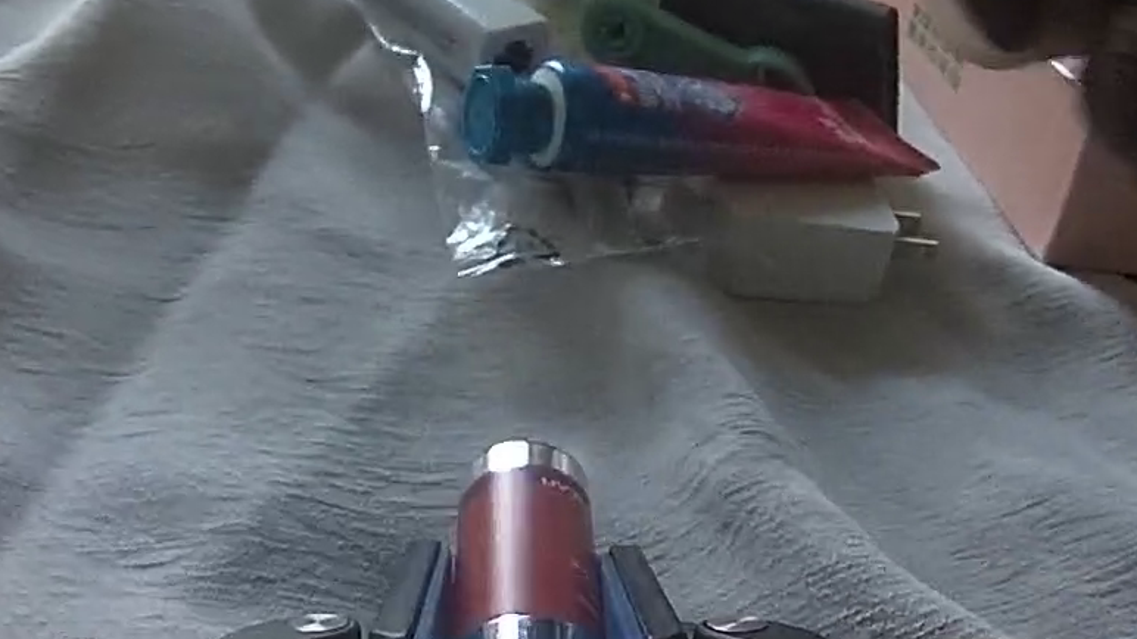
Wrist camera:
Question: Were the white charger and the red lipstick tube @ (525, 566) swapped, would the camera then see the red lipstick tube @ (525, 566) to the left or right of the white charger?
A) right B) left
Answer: A)

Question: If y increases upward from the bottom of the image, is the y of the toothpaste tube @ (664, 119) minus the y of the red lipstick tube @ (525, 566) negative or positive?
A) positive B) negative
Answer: A)

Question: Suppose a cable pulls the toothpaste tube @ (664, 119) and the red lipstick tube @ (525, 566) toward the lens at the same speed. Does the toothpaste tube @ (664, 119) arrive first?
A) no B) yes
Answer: A)

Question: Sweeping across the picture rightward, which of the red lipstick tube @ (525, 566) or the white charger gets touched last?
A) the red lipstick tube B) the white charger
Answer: B)

